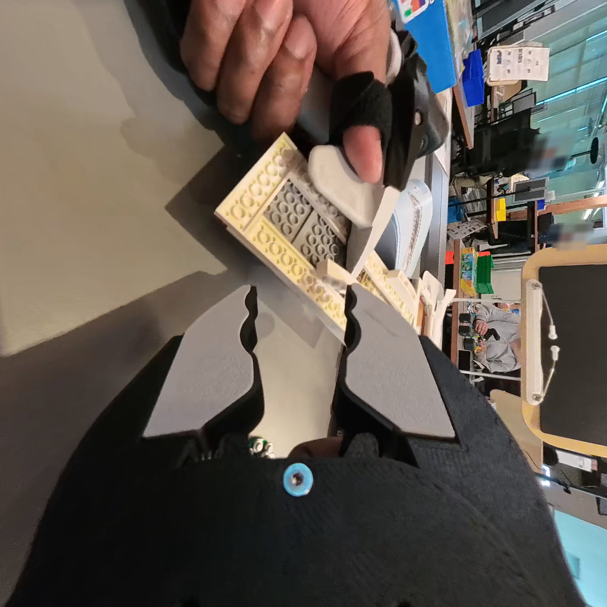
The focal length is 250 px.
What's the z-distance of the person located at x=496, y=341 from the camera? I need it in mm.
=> Around 2005 mm
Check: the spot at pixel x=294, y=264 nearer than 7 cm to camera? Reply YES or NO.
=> NO
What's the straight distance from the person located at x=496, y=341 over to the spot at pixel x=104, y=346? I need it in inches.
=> Around 98.3 in
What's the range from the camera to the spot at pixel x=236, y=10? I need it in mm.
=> Around 104 mm
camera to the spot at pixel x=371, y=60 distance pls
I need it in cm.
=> Around 11.9 cm
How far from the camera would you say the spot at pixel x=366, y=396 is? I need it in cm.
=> Around 7.0 cm
